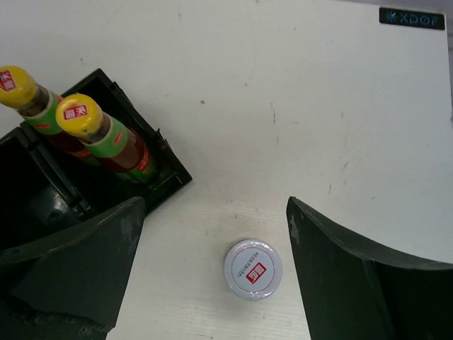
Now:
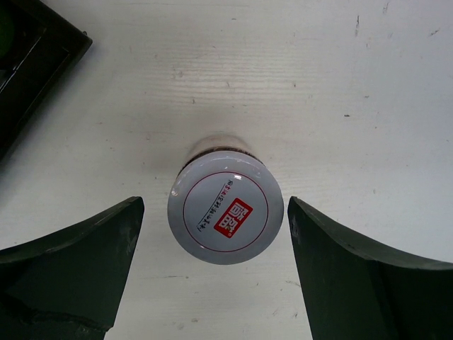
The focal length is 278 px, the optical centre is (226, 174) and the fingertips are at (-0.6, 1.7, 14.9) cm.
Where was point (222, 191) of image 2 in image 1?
[252, 257]
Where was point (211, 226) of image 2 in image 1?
[245, 275]
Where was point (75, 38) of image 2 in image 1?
[186, 177]
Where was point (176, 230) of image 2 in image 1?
[227, 276]
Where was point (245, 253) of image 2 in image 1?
[261, 294]
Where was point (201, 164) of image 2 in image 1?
[243, 243]
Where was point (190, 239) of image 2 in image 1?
[233, 282]
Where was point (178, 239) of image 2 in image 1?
[227, 281]
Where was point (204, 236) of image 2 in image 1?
[240, 281]
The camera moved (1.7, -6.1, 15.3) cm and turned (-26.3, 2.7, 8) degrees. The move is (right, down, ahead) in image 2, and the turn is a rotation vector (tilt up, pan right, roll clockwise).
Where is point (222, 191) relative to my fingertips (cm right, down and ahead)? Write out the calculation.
Same point in image 1: (252, 257)
Lens distortion: small
Without the rotation = (252, 257) rotated by (26.3, -2.7, -8) degrees = (240, 124)
Parallax in y = 124 - 191 = -67 px
Pixels from centre = 124 - 174 = -50 px
Depth = (focal length × move down - pixels from centre × move ahead) / parallax = (278 × (-6.1) - (-50) × 15.3) / (-67) = (-1695.8 - (-765)) / (-67) = -930.8 / (-67) = 13.9 cm
Right of the camera = (x - centre x) × depth / focal length = (222 - 226) × 13.9 / 278 = -0.2 cm
Down from the camera = (y - centre y) × depth / focal length = (191 - 174) × 13.9 / 278 = 0.9 cm
Offset = (right, down, depth) - fingertips = (-0.2, 0.9, 13.9) - (-0.6, 1.7, 14.9) = (0.4, -0.8, -1.0) cm
Between the fingers? maybe
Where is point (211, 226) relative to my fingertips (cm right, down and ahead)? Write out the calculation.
Same point in image 1: (245, 275)
Lens distortion: small
Without the rotation = (245, 275) rotated by (26.3, -2.7, -8) degrees = (235, 141)
Parallax in y = 141 - 226 = -85 px
Pixels from centre = 141 - 174 = -33 px
Depth = (focal length × move down - pixels from centre × move ahead) / parallax = (278 × (-6.1) - (-33) × 15.3) / (-85) = (-1695.8 - (-504.9)) / (-85) = -1190.9 / (-85) = 14.0 cm
Right of the camera = (x - centre x) × depth / focal length = (211 - 226) × 14.0 / 278 = -0.8 cm
Down from the camera = (y - centre y) × depth / focal length = (226 - 174) × 14.0 / 278 = 2.6 cm
Offset = (right, down, depth) - fingertips = (-0.8, 2.6, 14.0) - (-0.6, 1.7, 14.9) = (-0.2, 0.9, -0.9) cm
Between the fingers? yes
